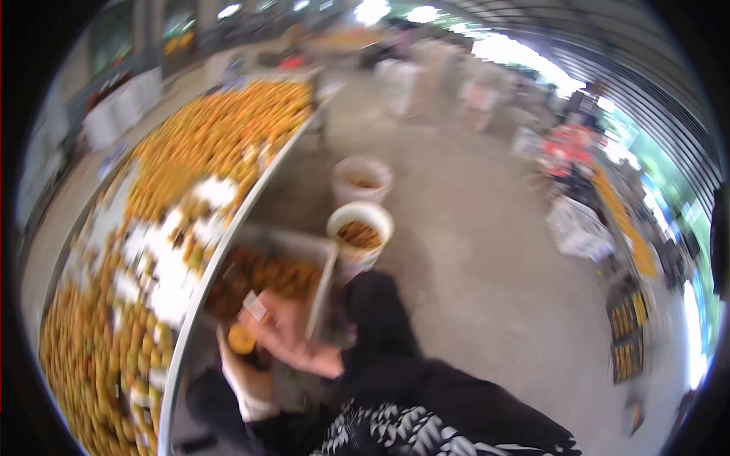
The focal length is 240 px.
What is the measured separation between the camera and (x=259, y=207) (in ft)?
3.671

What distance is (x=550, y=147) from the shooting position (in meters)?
1.419

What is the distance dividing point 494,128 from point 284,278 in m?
2.541

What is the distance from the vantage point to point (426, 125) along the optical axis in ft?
6.444

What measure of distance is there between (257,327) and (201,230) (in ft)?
1.558

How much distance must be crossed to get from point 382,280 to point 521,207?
1510mm

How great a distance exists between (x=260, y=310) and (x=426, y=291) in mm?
828

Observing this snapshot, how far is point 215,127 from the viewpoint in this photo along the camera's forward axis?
0.791m

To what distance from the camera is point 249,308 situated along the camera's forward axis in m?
0.264

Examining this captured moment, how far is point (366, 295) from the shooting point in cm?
50.4

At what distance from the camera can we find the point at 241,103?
95.6 centimetres

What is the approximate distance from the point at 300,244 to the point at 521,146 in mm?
2242

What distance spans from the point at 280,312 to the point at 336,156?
135.2cm

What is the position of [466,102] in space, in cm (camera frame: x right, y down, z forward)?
(104.3, -157.7, 214.7)

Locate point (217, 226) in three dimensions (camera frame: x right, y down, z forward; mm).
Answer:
(-454, -47, 571)

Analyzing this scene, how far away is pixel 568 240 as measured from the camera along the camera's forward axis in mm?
1191

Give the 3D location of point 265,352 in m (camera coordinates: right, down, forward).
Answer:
(-0.166, 0.168, 0.301)

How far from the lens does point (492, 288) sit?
105.9 cm
